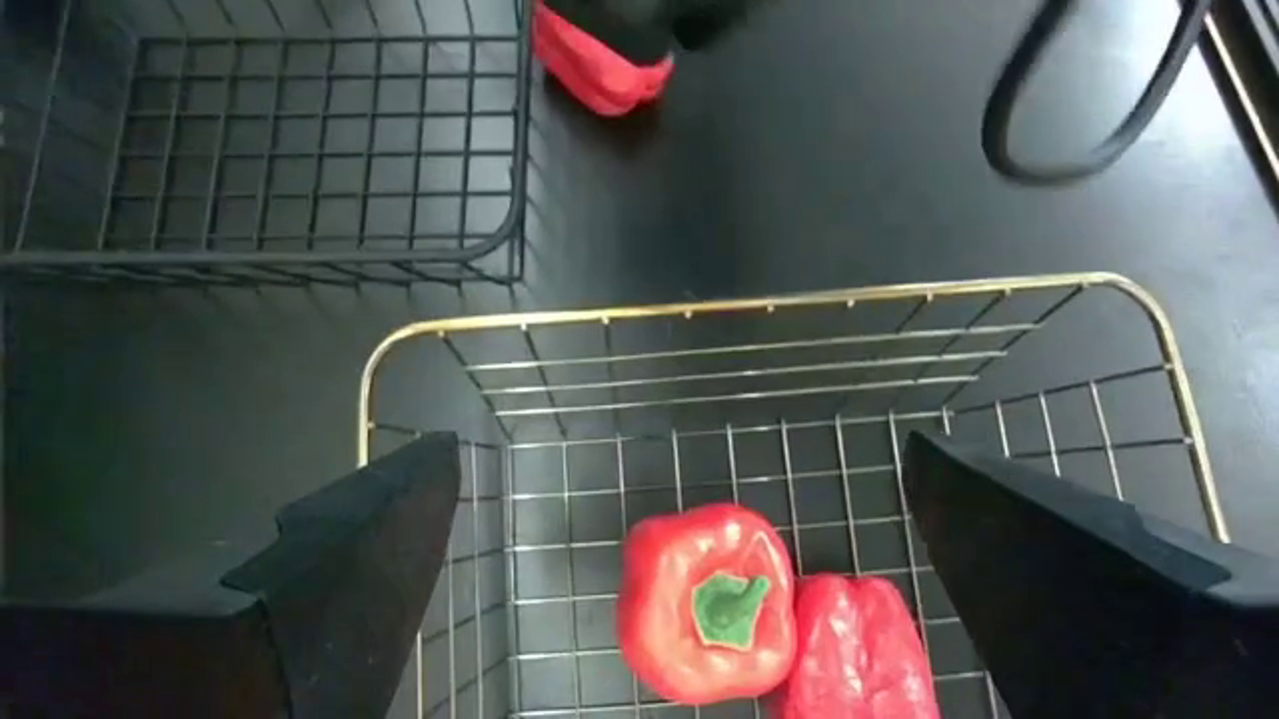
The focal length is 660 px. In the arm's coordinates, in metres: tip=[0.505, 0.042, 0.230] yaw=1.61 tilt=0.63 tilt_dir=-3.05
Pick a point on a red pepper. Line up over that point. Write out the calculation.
Red pepper: at (708, 578)
Going straight down, the gripper lands at: (679, 512)
Gap right in the picture ~ 0.011 m
Gap up in the picture ~ -0.025 m
Picture right, in the arm's axes = (cos(yaw), sin(yaw)) = (cos(1.61), sin(1.61)) = (-0.039, 0.999)
Picture up, in the arm's axes = (-sin(yaw), cos(yaw)) = (-0.999, -0.039)
Move = gap right * picture right + gap up * picture up = 0.011 * (-0.039, 0.999) + (-0.025) * (-0.999, -0.039) = (0.025, 0.012) m
Goal = tip + move = (0.505, 0.042) + (0.025, 0.012) = (0.530, 0.054) m
Length of the move = sqrt(0.025**2 + 0.012**2) = 0.028 m
Already lined up (within 0.02 m)? 0.028 >= 0.02, so no
